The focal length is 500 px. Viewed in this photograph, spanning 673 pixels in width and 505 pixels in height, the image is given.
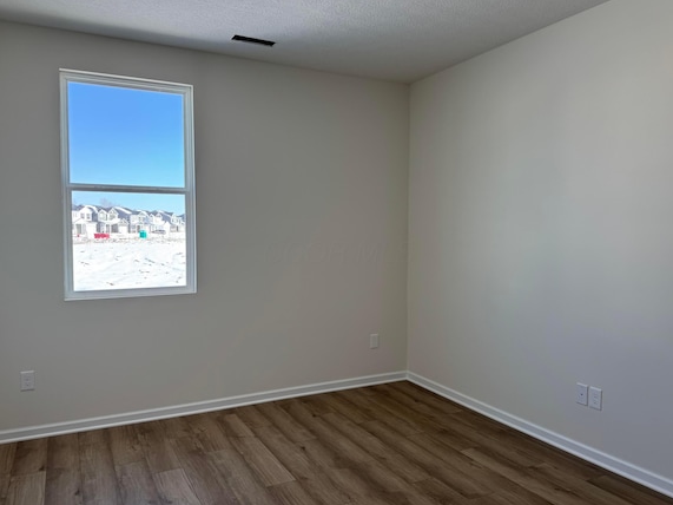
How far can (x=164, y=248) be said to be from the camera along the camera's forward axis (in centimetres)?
364

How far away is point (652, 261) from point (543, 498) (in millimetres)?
1338

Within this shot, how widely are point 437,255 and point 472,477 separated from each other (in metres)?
1.86

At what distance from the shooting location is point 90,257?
3.41 m

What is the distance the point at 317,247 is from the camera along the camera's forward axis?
4.12m

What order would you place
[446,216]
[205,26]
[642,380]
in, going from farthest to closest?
[446,216]
[205,26]
[642,380]

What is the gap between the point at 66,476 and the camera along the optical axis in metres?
2.75

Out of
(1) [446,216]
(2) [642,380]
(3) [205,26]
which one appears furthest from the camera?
(1) [446,216]

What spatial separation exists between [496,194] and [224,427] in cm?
249

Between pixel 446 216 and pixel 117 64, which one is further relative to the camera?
pixel 446 216

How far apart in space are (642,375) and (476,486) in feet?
3.48

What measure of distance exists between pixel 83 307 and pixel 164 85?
1629 millimetres

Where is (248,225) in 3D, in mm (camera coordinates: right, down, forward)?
(-672, -202, 3836)

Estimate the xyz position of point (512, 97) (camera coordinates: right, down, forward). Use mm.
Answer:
(1201, -1060, 3440)

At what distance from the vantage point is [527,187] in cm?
334

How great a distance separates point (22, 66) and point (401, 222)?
2996mm

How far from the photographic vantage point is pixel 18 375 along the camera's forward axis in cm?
320

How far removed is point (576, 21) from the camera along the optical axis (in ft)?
9.74

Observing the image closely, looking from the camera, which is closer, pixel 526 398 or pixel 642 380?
pixel 642 380

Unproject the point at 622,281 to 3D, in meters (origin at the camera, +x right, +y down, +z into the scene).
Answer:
(1.58, 0.16, 2.77)

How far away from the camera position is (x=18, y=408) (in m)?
3.20

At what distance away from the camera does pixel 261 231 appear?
3886 millimetres
